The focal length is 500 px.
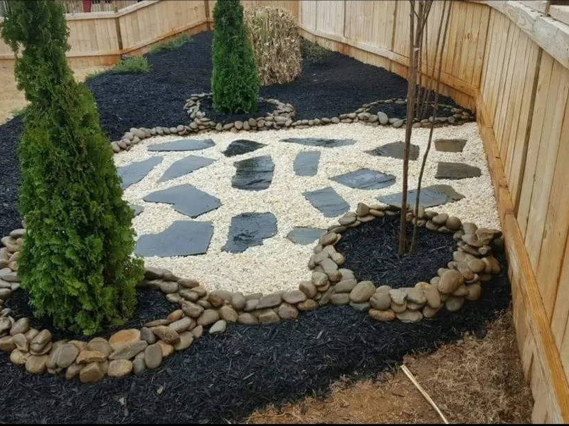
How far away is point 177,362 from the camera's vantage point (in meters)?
2.59

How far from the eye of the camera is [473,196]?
4.40 meters

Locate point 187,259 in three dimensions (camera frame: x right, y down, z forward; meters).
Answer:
(-0.72, 0.35, 3.72)

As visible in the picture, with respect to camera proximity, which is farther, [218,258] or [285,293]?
[218,258]

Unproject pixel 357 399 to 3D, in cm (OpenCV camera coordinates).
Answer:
(35, 91, 246)

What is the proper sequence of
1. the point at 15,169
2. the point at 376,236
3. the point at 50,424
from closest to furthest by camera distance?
the point at 50,424, the point at 376,236, the point at 15,169

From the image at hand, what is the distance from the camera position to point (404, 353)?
8.85ft

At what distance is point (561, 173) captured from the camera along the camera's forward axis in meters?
2.27

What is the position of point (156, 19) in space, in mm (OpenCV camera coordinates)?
(-3212, -4861, 12651)

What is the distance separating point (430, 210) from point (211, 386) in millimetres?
2272

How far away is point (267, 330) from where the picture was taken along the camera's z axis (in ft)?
9.37

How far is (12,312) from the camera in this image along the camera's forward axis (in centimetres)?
282

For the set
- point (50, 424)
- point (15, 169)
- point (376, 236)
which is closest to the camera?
point (50, 424)

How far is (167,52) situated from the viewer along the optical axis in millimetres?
11361

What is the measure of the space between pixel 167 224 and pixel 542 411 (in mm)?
3104

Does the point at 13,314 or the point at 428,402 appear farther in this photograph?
the point at 13,314

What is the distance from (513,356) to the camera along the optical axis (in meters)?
2.62

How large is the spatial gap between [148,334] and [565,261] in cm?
201

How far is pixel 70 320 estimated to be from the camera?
2690 millimetres

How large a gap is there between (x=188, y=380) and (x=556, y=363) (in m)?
1.64

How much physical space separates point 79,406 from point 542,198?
249 cm

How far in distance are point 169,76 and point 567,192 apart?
8.19 metres

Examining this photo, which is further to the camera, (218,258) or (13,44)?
(218,258)
